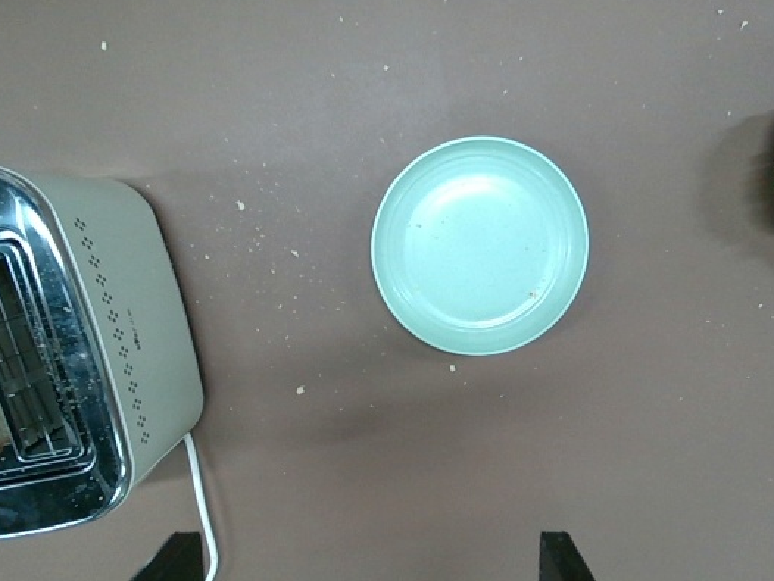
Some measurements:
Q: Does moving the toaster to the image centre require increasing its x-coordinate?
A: Yes
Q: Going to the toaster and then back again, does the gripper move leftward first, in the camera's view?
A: Yes
